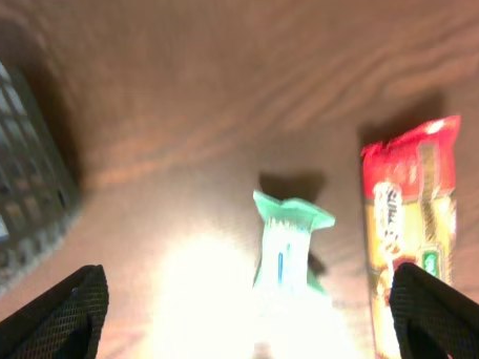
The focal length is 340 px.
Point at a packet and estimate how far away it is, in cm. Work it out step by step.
Pixel: (409, 164)
Edges: (367, 237), (454, 237)
Size in pixels = 454 − 367 = 87 px
Actual size ≈ 8.6 cm
Depth = focal length × actual size ÷ size in pixels = 340 × 8.6 ÷ 87 = 33.6 cm
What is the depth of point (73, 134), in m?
0.381
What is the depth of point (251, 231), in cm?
38.3
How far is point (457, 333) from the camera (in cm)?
6.3
